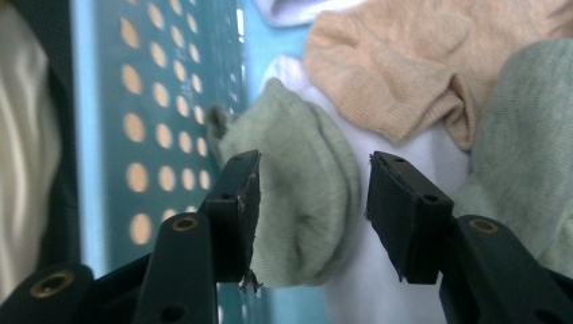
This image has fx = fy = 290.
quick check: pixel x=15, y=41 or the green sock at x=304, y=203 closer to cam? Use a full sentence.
When pixel x=15, y=41 and the green sock at x=304, y=203 are compared by distance to the camera, the closer is the green sock at x=304, y=203.
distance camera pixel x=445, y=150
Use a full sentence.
The camera sees pixel x=445, y=150 at a depth of 0.126m.
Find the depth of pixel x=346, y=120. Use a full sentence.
The picture puts pixel x=346, y=120 at a depth of 0.124m.
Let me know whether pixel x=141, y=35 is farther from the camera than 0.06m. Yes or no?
Yes.
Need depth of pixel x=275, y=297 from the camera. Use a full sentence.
The camera's distance to pixel x=275, y=297 comes out to 0.141m.
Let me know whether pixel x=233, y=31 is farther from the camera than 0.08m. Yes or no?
Yes.
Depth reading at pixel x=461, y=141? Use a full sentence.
In camera coordinates, pixel x=461, y=141 has a depth of 0.125m.
